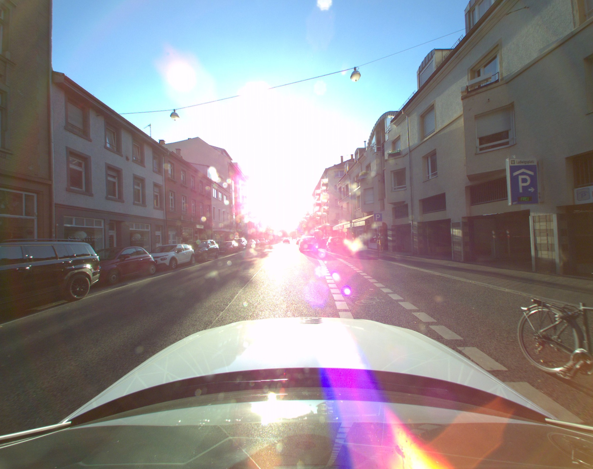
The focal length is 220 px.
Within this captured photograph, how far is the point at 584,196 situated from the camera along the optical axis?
6.81m

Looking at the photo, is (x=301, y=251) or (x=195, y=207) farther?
(x=195, y=207)

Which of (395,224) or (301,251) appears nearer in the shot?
(395,224)

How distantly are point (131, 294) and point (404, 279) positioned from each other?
29.0ft

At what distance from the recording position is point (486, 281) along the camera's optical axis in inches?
284

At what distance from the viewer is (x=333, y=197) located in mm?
48885

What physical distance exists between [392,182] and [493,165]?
863 cm

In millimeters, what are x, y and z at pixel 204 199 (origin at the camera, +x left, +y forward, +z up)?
(12711, 29387, 4350)

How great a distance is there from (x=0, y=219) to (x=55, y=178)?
2.71 metres

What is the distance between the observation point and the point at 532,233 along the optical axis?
26.6 ft

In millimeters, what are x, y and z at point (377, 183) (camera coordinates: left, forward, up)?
(-7647, 22170, 4935)

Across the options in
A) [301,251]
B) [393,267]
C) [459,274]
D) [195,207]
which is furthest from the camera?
[195,207]

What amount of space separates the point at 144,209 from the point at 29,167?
7.50 meters

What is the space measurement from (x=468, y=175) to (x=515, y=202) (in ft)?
8.86

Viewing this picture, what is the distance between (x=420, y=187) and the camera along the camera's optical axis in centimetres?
1495

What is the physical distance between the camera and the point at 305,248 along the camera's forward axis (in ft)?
76.3

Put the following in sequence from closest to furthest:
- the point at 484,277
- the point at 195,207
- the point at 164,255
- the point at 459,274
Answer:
1. the point at 484,277
2. the point at 459,274
3. the point at 164,255
4. the point at 195,207

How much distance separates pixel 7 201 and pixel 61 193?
179 centimetres

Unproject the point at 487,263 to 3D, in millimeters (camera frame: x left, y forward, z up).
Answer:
(-8884, 10534, -1396)

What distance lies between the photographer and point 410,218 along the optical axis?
1625 cm

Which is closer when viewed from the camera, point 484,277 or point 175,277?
point 484,277

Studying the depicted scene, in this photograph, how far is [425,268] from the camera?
33.6 ft

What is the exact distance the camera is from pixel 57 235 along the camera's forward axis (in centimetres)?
1063
